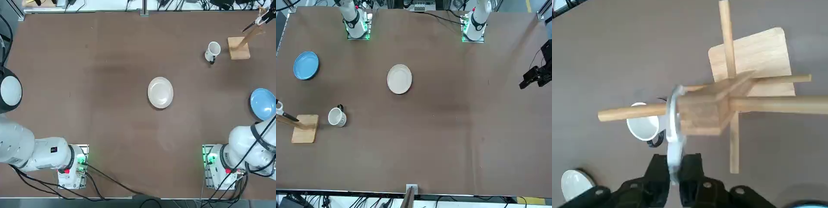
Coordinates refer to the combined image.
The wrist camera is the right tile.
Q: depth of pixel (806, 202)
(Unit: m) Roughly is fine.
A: 0.42 m
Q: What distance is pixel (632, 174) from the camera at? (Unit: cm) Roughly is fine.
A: 62 cm
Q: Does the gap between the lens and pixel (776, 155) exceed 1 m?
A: no
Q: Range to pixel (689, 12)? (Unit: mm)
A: 445 mm
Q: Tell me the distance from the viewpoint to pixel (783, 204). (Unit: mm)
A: 442 mm
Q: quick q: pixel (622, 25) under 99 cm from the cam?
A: yes
